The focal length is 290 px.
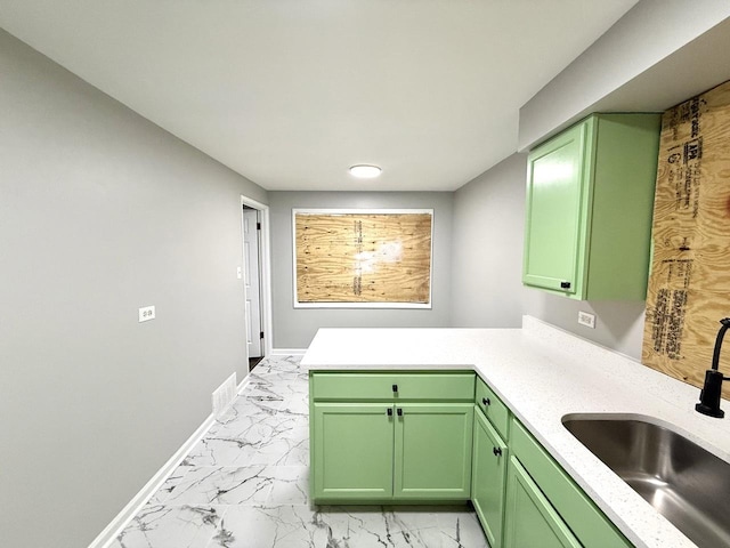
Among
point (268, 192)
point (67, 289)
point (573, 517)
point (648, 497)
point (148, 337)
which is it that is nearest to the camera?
point (573, 517)

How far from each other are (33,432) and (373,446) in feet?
4.96

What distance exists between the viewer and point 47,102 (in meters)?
1.25

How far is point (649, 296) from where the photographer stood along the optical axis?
4.27 ft

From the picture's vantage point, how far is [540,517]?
1022 millimetres

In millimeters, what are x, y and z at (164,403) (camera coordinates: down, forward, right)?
(881, 1986, -1362)

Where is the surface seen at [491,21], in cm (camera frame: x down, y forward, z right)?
(-91, 105, 45)

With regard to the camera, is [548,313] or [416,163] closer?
[548,313]

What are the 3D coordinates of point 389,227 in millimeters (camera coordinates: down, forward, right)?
(-661, 4176, 351)

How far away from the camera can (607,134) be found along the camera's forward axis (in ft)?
4.09

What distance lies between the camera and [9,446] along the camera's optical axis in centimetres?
112

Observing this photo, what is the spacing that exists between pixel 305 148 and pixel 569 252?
1.99m

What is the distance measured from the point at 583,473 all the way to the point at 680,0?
1.38 m

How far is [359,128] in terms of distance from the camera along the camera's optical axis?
197 centimetres

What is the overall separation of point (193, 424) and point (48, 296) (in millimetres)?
1536

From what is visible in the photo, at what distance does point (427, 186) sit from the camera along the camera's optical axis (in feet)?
12.6

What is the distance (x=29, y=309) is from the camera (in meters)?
1.18

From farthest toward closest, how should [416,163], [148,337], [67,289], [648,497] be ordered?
[416,163], [148,337], [67,289], [648,497]

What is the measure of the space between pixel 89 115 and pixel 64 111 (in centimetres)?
13

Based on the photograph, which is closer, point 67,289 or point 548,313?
point 67,289

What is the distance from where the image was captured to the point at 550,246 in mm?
1517

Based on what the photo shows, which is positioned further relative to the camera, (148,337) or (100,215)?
(148,337)

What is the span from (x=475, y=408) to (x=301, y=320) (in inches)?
121
